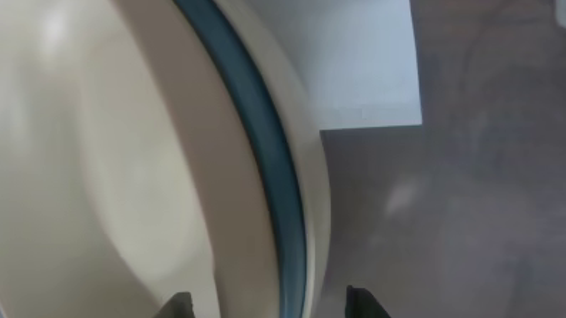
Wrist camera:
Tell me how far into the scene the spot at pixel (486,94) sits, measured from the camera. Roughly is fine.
That's 0.15 m.
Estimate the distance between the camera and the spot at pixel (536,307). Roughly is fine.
The camera is 0.16 m from the spot at pixel (536,307).
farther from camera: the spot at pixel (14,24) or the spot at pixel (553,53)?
That's the spot at pixel (14,24).
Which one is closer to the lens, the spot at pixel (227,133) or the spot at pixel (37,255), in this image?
Going with the spot at pixel (227,133).
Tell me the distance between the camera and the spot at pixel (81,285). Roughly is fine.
I'd estimate 0.23 m.
